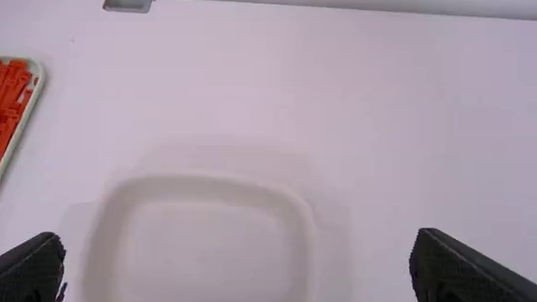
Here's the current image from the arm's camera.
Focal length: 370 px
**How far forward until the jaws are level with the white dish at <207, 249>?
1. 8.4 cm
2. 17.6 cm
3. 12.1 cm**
2. 17.6 cm

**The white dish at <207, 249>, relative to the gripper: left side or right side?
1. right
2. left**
2. left

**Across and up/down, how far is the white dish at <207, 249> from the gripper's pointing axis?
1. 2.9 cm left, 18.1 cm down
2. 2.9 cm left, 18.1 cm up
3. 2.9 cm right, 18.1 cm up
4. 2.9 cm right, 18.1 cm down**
1. 2.9 cm left, 18.1 cm down

